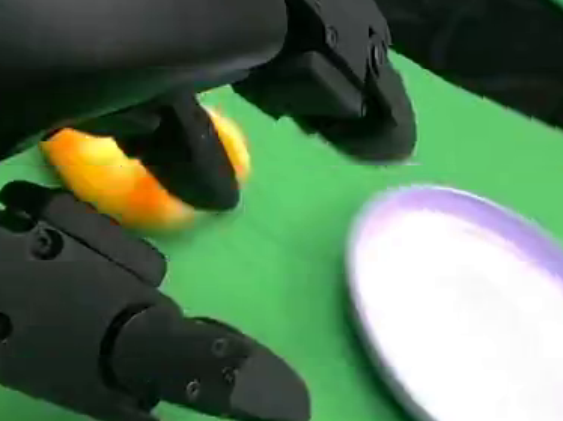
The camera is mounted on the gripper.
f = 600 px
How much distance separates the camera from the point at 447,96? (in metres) The range from the camera to the point at 447,96 is 0.558 m.
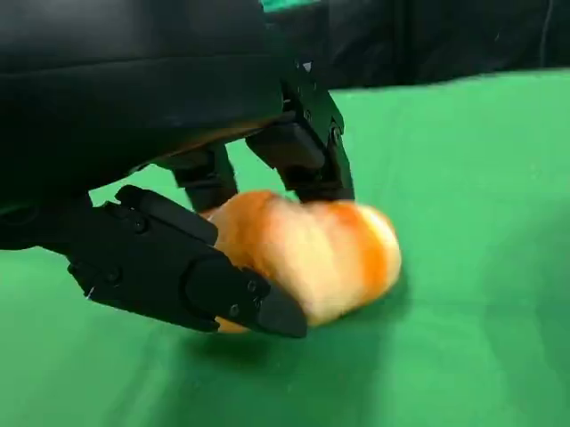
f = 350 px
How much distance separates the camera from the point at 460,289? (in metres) The range from the camera to the point at 460,289 is 0.152 m.
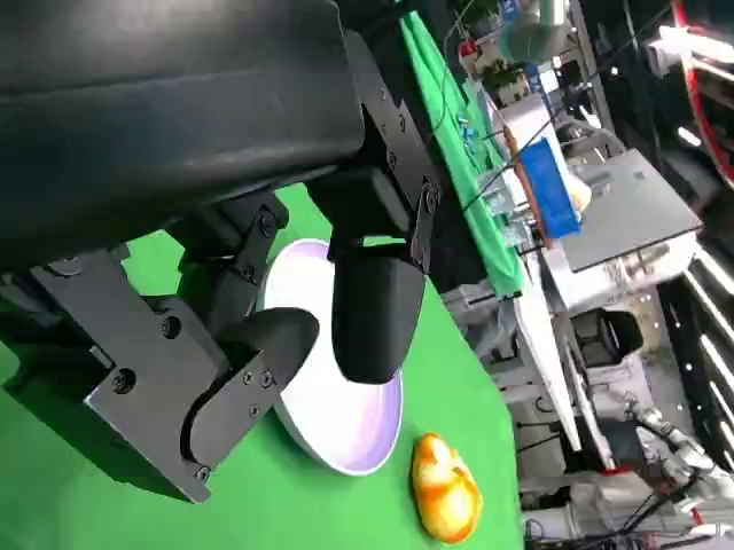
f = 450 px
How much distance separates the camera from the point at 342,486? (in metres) The range from the camera to the point at 342,486 is 0.346 m.
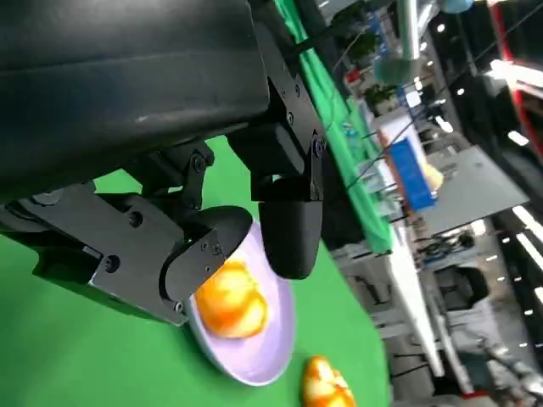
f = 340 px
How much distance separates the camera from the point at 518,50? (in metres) The range from the camera to the point at 518,50 is 3.732 m.
